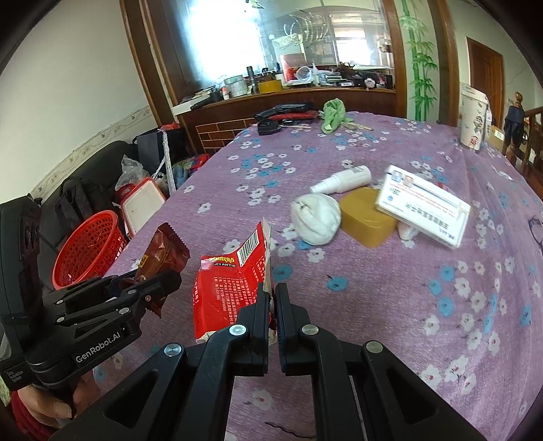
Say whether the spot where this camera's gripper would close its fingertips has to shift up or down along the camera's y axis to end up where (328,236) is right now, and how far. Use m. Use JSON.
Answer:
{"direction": "up", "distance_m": 0.034}

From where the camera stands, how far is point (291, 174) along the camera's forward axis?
358 mm

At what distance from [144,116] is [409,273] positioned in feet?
6.136

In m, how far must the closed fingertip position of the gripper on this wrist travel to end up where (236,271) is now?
0.044

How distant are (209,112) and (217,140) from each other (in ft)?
0.592

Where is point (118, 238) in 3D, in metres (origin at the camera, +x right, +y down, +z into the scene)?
(-0.283, 0.009, 0.323)

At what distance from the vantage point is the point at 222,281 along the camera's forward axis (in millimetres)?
151

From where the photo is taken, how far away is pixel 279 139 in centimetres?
50.0

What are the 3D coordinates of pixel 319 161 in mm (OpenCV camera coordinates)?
(100, -139, 375)

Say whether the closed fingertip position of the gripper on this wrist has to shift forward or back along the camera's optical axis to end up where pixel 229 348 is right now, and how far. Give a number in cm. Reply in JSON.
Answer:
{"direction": "back", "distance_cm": 6.1}

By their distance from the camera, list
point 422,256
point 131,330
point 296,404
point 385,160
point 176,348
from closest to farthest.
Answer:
point 176,348
point 131,330
point 296,404
point 422,256
point 385,160

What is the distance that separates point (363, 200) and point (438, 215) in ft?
0.305

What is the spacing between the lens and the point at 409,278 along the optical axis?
0.174 metres

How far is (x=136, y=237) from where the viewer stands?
0.317m

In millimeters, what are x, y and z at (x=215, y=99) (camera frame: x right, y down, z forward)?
(-279, -722, 922)

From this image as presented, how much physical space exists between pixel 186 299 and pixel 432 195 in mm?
293

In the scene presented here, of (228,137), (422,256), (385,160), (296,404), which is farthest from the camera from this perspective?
(228,137)

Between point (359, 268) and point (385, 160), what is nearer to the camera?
point (359, 268)

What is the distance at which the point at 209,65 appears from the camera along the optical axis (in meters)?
0.931

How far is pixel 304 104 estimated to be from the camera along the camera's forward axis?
53.5cm

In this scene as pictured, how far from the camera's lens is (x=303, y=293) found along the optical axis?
19.4cm

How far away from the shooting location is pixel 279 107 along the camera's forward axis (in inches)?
23.29

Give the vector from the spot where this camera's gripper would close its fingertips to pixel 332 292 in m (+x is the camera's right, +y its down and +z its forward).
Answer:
(0.061, 0.020, 0.058)

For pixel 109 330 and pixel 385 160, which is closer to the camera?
pixel 109 330

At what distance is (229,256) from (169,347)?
0.117 m

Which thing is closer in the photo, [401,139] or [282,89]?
[401,139]

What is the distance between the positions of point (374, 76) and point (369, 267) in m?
0.851
